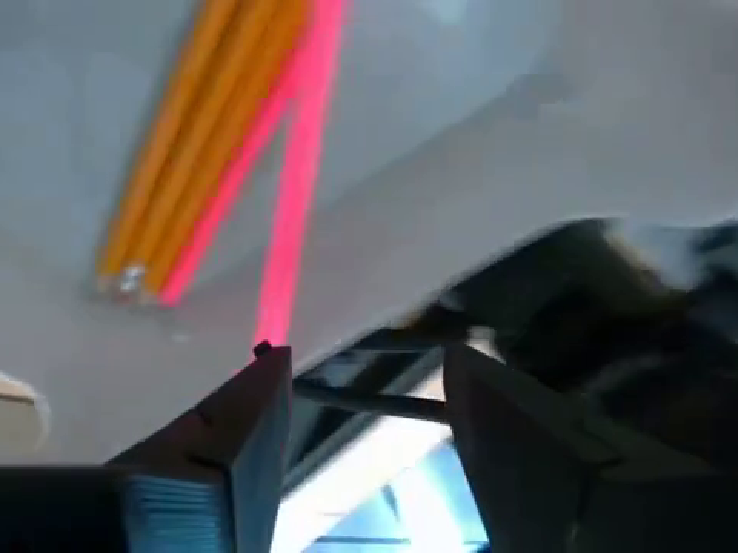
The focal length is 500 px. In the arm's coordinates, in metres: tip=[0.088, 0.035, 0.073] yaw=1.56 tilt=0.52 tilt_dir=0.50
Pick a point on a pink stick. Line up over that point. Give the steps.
Pink stick: pixel (274, 106)
Spot straight below the gripper: (281, 155)
Offset right in the image: about -0.001 m
Offset up in the image: about 0.018 m
Image right, in the arm's axes = (cos(yaw), sin(yaw)) = (cos(1.56), sin(1.56)) = (0.011, 1.000)
Image up, in the arm's axes = (-sin(yaw), cos(yaw)) = (-1.000, 0.011)
Move = offset right * image right + offset up * image up = -0.001 * (0.011, 1.000) + 0.018 * (-1.000, 0.011) = (-0.018, -0.001) m
New position = tip + move = (0.088, 0.035) + (-0.018, -0.001) = (0.070, 0.034) m
Length of the move = sqrt((-0.018)^2 + (-0.001)^2) = 0.018 m
Lined up to begin with (within 0.02 m)? 0.018 < 0.02, so yes
